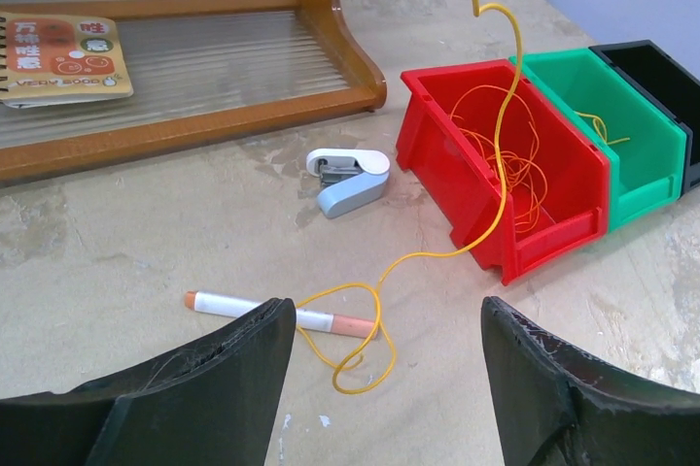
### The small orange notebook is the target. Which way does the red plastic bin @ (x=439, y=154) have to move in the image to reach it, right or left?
left

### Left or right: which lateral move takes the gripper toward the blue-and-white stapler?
left

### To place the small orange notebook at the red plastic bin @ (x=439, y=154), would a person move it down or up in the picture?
down

